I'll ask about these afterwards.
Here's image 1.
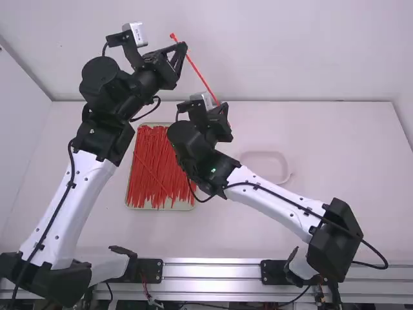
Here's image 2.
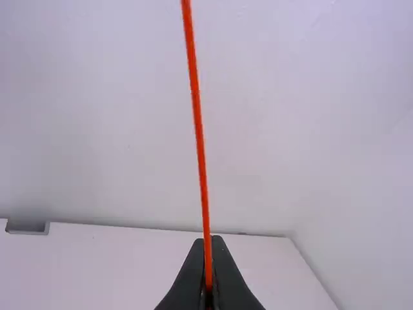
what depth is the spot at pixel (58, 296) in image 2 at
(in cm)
I'd say 39.3 centimeters.

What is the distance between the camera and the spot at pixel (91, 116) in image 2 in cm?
That's 41.5 centimeters.

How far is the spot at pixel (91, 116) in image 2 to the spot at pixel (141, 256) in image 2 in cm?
I'd say 30.4 centimeters.

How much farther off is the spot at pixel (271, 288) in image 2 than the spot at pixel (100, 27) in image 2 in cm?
The gap is 31.6 centimeters.

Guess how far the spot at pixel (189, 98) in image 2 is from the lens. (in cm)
Looks like 46.1 centimeters.

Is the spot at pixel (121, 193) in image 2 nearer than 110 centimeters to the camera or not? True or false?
true

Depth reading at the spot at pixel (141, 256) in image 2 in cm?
53.1 centimeters from the camera.

